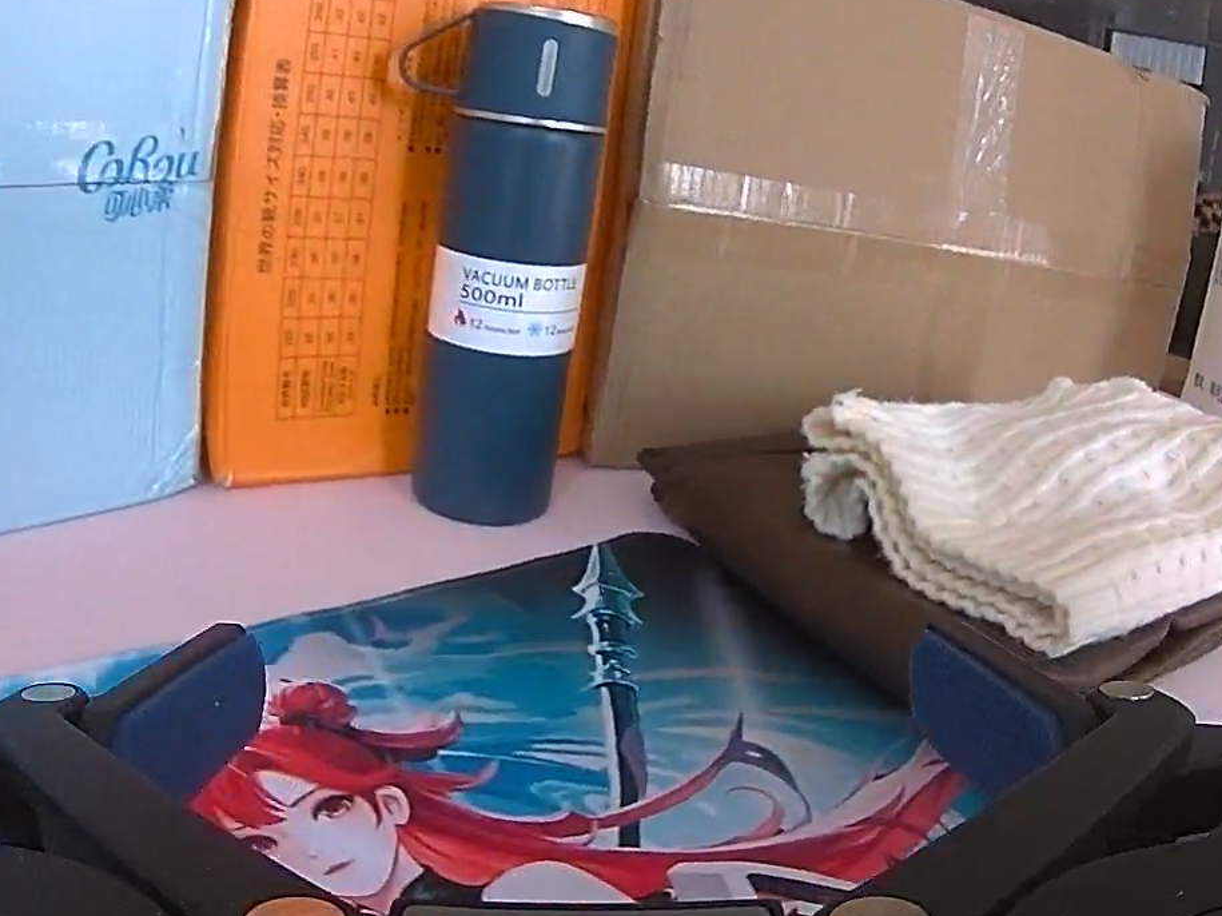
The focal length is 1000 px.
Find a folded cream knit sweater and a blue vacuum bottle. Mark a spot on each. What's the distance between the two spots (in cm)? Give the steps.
Folded cream knit sweater: at (1057, 505), depth: about 38.8 cm
Blue vacuum bottle: at (509, 271), depth: about 41.0 cm
Gap across the image: about 25.0 cm
Depth gap = 41.0 - 38.8 = 2.2 cm
Distance = sqrt(gap across the image^2 + depth gap^2) = sqrt(25.0^2 + 2.2^2) = 25.1 cm
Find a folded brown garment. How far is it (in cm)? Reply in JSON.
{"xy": [803, 538], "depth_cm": 39.3}
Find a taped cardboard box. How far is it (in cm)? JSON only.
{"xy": [896, 218], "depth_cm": 52.6}
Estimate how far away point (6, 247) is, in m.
0.320
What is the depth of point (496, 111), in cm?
39.3
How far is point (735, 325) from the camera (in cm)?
51.7
